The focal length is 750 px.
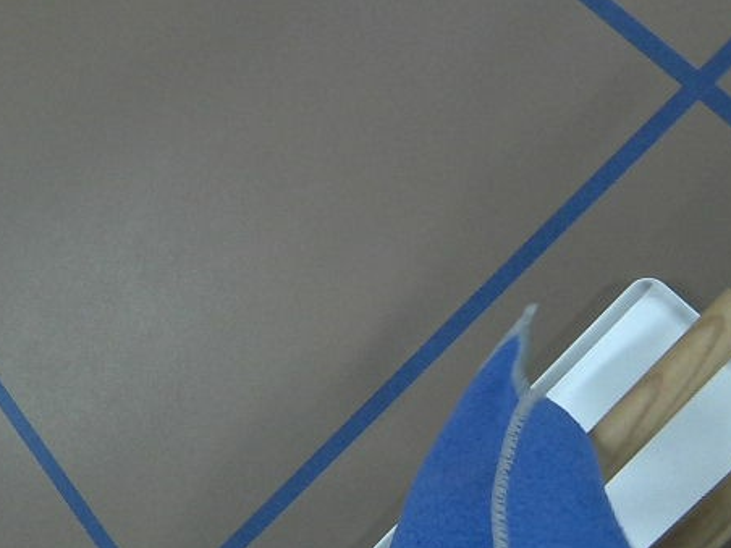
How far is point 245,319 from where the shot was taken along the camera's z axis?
420mm

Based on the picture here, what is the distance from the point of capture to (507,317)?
374 millimetres

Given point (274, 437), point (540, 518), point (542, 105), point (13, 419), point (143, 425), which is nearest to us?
point (540, 518)

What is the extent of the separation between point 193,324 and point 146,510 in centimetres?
10.8

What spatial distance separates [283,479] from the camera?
0.403 metres

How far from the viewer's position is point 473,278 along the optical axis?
0.381m

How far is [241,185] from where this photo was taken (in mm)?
430

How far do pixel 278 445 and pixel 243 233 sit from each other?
11.9 centimetres

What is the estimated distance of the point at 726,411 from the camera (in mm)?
335

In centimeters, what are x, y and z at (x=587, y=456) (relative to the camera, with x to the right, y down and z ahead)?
(6.2, 5.1, 20.6)

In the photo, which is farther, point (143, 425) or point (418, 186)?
point (143, 425)

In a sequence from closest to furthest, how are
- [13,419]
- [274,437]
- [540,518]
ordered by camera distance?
1. [540,518]
2. [274,437]
3. [13,419]

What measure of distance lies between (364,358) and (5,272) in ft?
0.794

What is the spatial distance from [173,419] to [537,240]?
0.737 feet

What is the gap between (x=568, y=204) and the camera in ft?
1.213

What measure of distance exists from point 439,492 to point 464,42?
0.271 meters

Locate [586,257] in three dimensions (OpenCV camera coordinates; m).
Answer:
(0.108, -0.008, 0.364)

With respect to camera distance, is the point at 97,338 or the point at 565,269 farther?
the point at 97,338

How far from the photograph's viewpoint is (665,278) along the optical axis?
1.153 feet

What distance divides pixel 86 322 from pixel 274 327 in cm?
12.2

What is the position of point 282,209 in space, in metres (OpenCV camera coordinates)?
(-0.046, -0.036, 0.420)

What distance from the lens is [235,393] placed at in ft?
1.368
